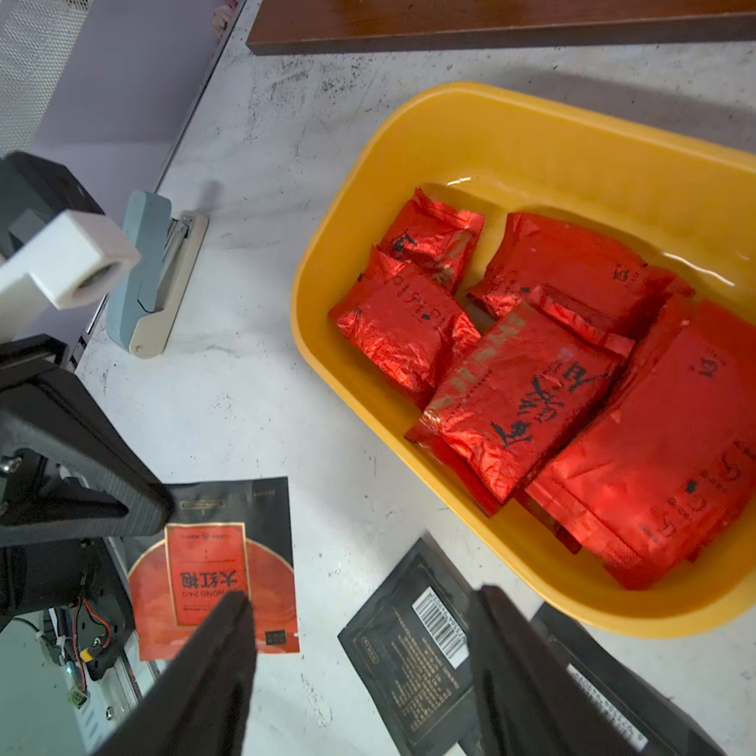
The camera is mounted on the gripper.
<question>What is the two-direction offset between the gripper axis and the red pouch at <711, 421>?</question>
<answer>Shift 130 mm right and 2 mm up.</answer>
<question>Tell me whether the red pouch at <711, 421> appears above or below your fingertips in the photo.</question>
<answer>In the photo, the red pouch at <711, 421> is above the fingertips.</answer>
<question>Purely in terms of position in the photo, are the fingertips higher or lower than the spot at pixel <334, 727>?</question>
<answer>In the photo, the fingertips appear higher than the spot at pixel <334, 727>.</answer>
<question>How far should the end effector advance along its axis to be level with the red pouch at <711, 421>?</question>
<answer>Roughly 71 mm.</answer>
